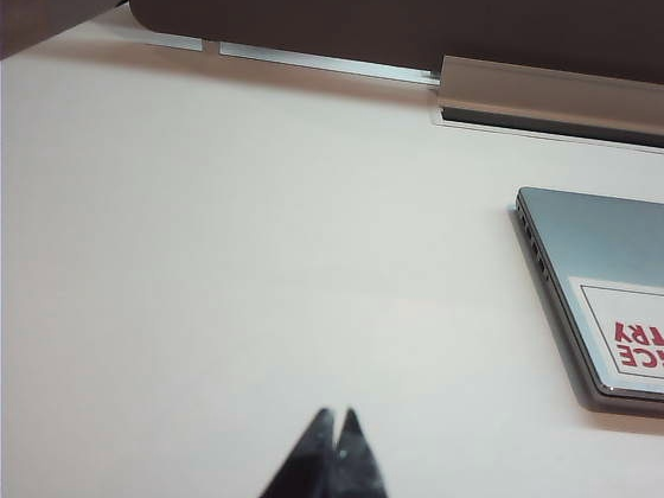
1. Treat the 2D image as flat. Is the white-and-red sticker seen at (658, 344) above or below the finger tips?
above
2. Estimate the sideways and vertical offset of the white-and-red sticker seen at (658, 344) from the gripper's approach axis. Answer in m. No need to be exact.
right 0.17 meters / down 0.15 meters
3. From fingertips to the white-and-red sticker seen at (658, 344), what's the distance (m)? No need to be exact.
0.30 meters
